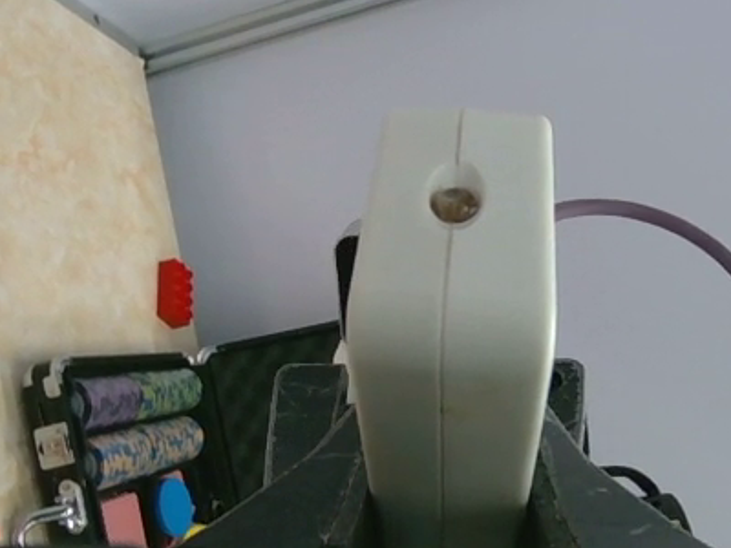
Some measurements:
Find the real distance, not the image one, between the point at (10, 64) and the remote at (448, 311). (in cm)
69.3cm.
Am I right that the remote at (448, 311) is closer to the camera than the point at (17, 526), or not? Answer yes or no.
Yes.
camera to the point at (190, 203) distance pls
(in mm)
969mm.
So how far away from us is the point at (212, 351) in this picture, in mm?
778mm.
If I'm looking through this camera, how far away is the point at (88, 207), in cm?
73.5cm.
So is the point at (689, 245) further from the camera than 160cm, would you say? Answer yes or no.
No.
